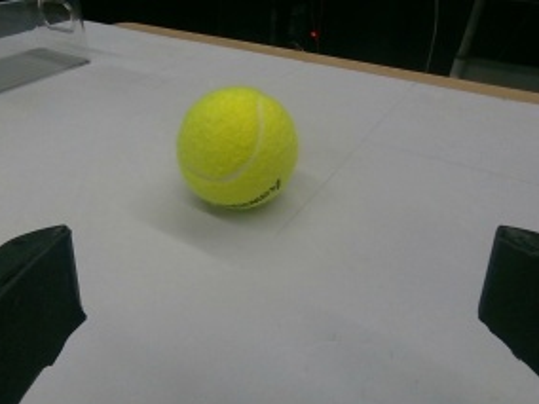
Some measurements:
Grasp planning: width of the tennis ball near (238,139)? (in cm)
about 6.2 cm

